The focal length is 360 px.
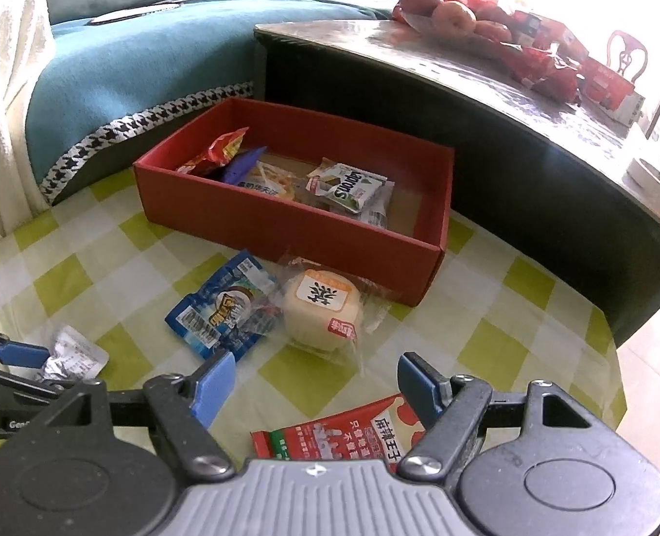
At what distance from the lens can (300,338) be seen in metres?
0.254

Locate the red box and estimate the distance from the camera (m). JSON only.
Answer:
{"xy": [292, 223], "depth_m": 0.280}

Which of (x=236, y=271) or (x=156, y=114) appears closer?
(x=236, y=271)

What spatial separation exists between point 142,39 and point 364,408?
463 millimetres

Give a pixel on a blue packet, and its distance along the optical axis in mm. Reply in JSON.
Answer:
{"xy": [225, 310], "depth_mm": 266}

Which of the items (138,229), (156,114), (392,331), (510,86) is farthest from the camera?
(510,86)

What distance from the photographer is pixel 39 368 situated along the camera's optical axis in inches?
8.18

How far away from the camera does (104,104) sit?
299 millimetres

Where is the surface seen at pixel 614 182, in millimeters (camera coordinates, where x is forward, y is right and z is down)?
(262, 275, -82)

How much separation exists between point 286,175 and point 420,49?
0.302 metres

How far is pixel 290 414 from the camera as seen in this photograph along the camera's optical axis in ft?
0.772

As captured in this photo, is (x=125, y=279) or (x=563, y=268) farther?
(x=563, y=268)

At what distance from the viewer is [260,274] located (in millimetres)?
297

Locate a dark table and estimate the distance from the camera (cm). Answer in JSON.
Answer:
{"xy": [506, 141], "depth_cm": 32.3}

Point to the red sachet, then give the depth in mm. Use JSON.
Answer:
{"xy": [340, 434], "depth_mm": 220}

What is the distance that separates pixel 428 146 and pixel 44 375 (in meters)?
0.433

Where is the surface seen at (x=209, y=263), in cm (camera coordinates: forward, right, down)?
(31.1, -10.7, -0.5)

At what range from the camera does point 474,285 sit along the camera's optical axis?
1.081 ft

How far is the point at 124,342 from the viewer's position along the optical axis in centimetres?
25.0

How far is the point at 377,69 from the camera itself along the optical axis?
1.185 feet

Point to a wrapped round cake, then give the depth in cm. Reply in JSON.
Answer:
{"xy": [323, 310], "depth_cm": 24.2}

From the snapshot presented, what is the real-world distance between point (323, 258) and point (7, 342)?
0.260m
